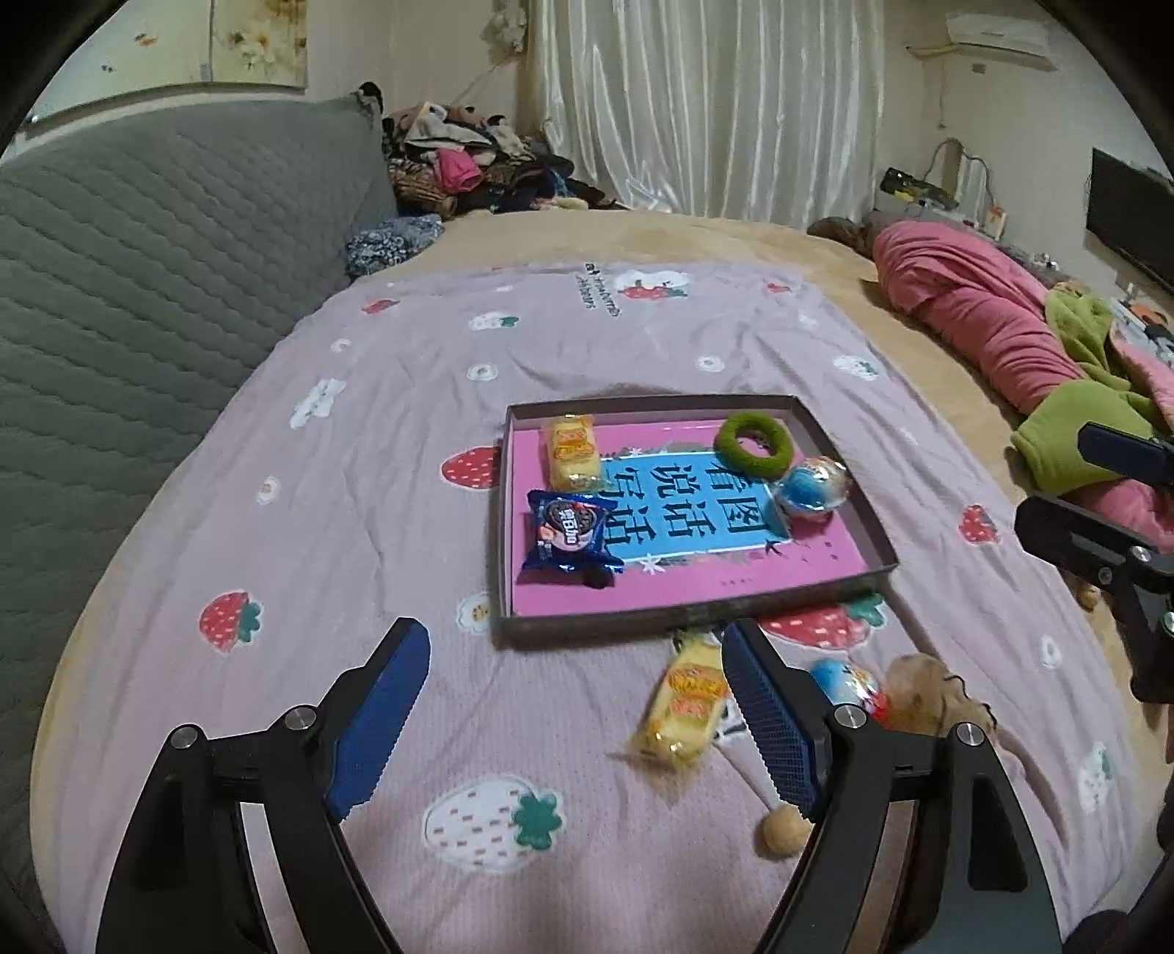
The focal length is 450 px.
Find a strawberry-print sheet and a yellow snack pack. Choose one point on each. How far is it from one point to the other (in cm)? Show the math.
Strawberry-print sheet: at (332, 508), depth ≈ 36.6 cm
Yellow snack pack: at (577, 468), depth ≈ 37.0 cm
Offset in the image plane ≈ 22.3 cm
Depth offset = 37.0 - 36.6 = 0.4 cm
Total distance = sqrt(offset in the image plane^2 + depth offset^2) = sqrt(22.3^2 + 0.4^2) = 22.3 cm
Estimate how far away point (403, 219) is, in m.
1.16
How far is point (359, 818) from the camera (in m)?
0.19
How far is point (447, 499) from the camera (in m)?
0.38
